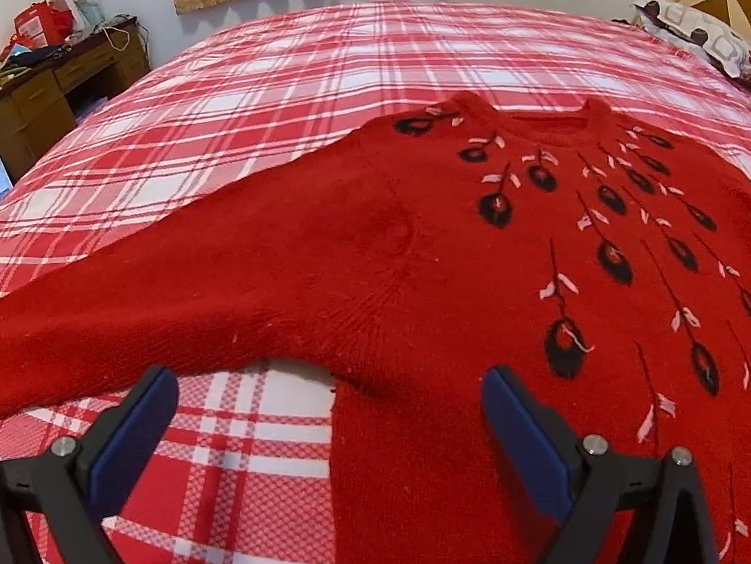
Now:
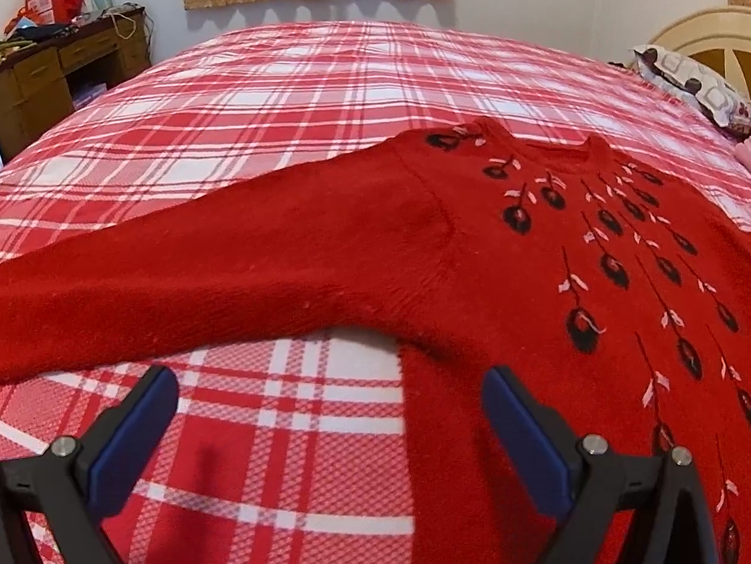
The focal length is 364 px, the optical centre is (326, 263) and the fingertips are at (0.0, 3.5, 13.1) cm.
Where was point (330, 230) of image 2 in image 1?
[279, 245]
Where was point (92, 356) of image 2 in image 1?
[61, 391]
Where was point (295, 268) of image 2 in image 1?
[239, 291]
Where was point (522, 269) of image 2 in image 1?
[497, 273]
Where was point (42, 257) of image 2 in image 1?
[26, 294]
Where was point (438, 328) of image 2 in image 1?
[376, 360]
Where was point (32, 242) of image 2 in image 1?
[18, 279]
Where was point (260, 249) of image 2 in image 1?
[206, 273]
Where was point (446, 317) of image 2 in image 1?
[388, 344]
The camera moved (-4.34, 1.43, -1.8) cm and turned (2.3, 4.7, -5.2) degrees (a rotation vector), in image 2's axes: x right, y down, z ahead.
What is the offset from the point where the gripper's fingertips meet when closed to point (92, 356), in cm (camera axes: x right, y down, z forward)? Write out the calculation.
Match in image 1: (61, 391)
Lens distortion: too large to triangulate
Depth by eye ≈ 15.0 cm
Right of the camera ≈ -11.7 cm
Down from the camera ≈ 4.6 cm
Offset = (right, down, depth) - fingertips = (-11.7, 4.6, 15.0) - (0.0, 3.5, 13.1) = (-11.7, 1.1, 1.9) cm
Between the fingers? no
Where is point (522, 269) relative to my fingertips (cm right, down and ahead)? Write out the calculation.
Match in image 1: (497, 273)
Lens distortion: too large to triangulate
Depth by eye ≈ 17.6 cm
Right of the camera ≈ 10.6 cm
Down from the camera ≈ 0.3 cm
Offset = (right, down, depth) - fingertips = (10.6, 0.3, 17.6) - (0.0, 3.5, 13.1) = (10.6, -3.2, 4.5) cm
Between the fingers? no
